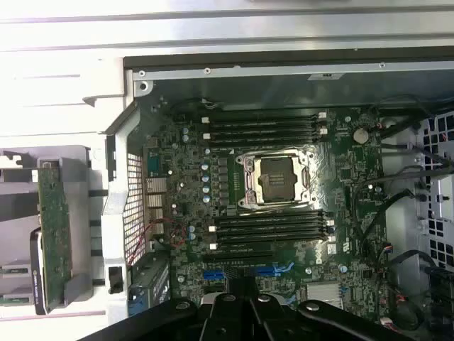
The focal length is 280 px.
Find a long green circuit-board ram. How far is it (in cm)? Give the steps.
Pixel: (53, 227)
Edge pixels: (52, 161), (58, 306)
Size in the image = √((58 − 52)² + (306 − 161)²) = 145 px
True size ≈ 16.7 cm
Distance = focal length × true size ÷ size in the image = 280 × 16.7 ÷ 145 = 32.2 cm
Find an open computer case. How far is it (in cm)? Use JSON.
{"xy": [117, 214], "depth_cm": 20.8}
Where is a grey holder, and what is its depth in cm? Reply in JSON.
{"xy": [76, 170], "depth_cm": 36.1}
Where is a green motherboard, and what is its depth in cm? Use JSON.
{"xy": [213, 185], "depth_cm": 36.0}
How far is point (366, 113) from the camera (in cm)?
36.8
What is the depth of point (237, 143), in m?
0.361
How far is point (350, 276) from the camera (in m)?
0.362
